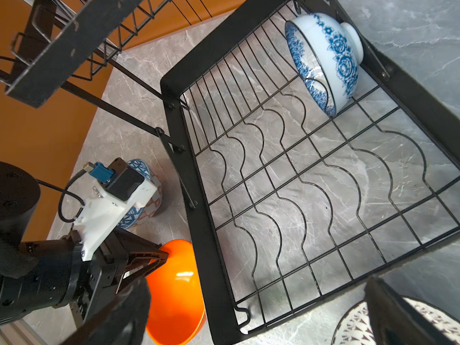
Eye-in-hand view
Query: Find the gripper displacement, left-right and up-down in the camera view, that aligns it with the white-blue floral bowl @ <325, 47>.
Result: right: 69 mm; up: 87 mm
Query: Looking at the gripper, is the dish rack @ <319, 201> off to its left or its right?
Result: right
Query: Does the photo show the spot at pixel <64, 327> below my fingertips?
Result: yes
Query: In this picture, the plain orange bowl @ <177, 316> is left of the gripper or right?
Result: left
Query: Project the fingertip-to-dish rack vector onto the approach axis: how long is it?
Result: about 165 mm
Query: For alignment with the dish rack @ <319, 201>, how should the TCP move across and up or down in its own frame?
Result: right: 83 mm; down: 77 mm
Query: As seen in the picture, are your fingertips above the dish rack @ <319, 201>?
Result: no
